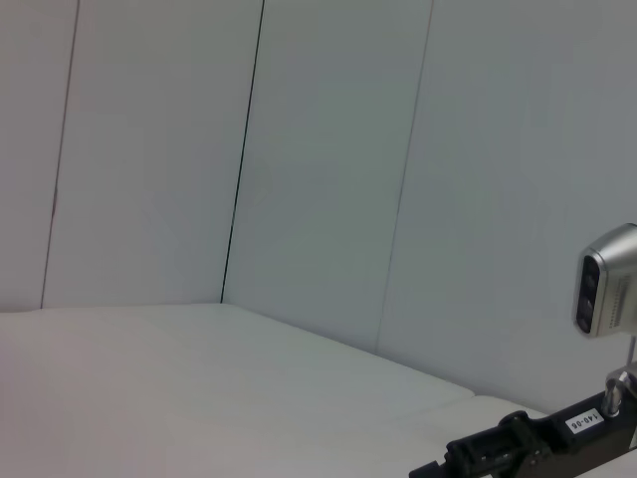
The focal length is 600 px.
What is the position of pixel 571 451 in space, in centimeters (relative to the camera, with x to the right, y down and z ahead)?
(18.6, 14.9, 43.9)

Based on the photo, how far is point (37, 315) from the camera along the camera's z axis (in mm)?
941

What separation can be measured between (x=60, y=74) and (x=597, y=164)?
0.80 meters

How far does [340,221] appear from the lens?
44.04 inches

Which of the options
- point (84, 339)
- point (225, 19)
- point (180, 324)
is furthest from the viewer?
point (225, 19)

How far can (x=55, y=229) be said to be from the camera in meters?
0.98

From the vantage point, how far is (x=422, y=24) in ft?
3.40

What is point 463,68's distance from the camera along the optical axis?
3.241 ft

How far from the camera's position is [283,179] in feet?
3.97

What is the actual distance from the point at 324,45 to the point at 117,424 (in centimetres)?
82.4

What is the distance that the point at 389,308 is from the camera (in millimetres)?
1047

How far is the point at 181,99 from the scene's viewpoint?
113.0 cm

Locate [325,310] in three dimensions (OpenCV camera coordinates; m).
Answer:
(0.026, 0.125, 1.131)

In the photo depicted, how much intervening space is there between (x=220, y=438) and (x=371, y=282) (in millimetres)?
532

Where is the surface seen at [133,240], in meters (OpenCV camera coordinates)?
(-0.321, -0.005, 1.098)

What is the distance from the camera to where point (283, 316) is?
1.19m

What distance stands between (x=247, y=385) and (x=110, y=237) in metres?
0.44

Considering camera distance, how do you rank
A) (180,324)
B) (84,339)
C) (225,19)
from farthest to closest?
(225,19), (180,324), (84,339)

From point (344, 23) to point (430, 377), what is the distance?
65.9 cm

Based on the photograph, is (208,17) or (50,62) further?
(208,17)

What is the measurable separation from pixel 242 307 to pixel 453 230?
491 millimetres

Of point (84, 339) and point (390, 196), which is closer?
point (84, 339)
